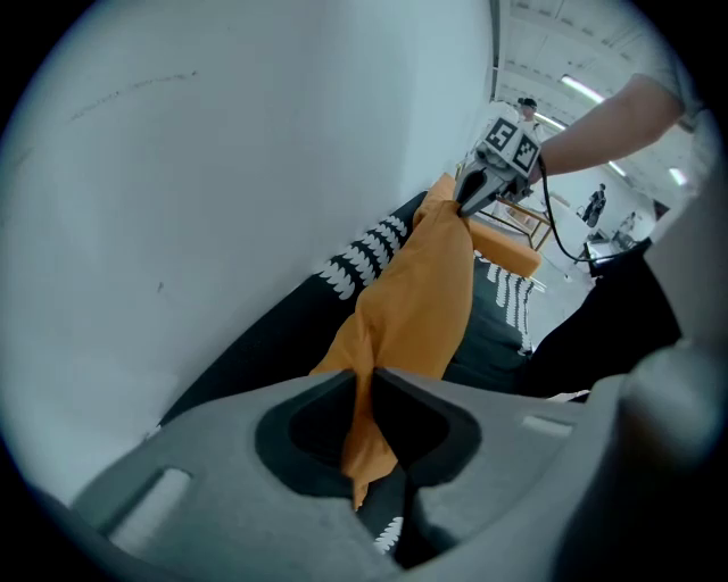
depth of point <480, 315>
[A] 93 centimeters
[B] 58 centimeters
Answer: B
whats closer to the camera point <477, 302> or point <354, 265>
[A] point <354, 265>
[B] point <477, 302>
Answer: A
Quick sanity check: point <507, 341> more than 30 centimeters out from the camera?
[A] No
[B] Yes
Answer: B
